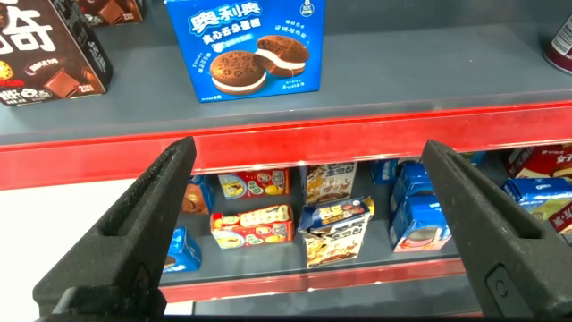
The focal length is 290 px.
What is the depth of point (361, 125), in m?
0.250
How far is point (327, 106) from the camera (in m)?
0.253
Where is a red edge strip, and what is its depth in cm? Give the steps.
Location: (54, 156)
Edges: (284, 122), (287, 166)
Size in the image = √((287 − 284)² + (166 − 122)²) = 44 px
Physical size ≈ 4.0 cm
Depth = focal length × physical size / size in the image = 290 × 4.0 / 44 = 26.4 cm
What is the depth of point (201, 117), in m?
0.249
